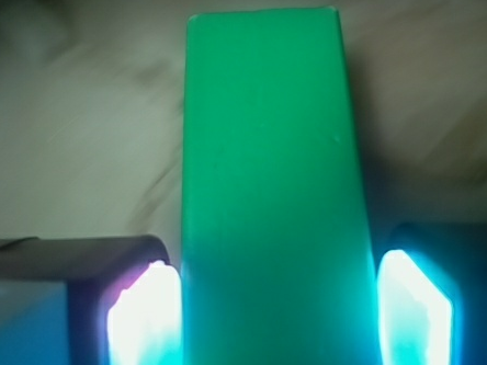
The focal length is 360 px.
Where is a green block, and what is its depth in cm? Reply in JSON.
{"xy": [281, 301], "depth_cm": 7.1}
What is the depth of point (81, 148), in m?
0.109
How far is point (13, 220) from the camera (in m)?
0.110
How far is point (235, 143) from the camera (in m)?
0.079
